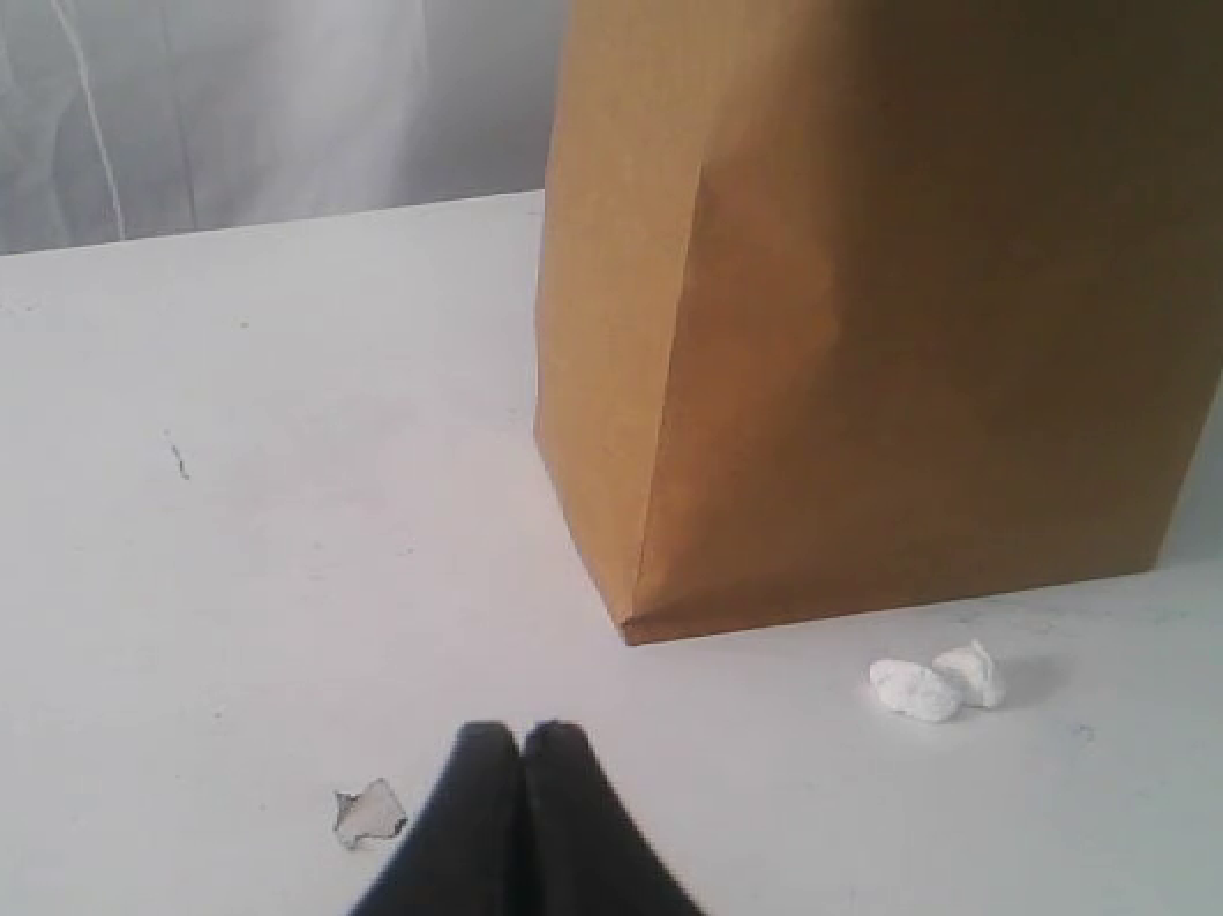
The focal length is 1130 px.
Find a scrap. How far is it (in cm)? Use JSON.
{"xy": [365, 808], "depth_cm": 33.3}
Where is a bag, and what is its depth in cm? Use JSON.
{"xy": [878, 324], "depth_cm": 32.7}
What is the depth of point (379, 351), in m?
0.573
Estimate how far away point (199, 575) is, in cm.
42.5
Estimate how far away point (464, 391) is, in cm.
54.1
